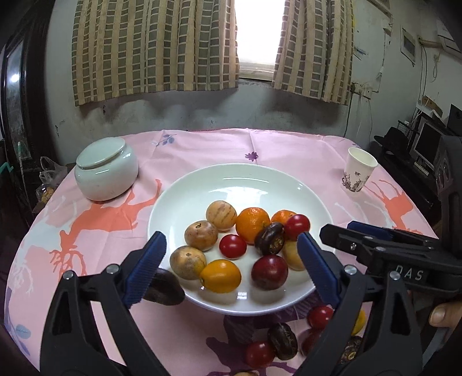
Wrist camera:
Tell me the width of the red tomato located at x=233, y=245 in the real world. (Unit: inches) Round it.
approx. 1 inch
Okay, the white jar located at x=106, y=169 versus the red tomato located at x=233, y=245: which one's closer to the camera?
the red tomato
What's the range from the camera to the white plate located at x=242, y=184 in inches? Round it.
approx. 12 inches
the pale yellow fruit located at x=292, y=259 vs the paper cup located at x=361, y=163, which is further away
the paper cup
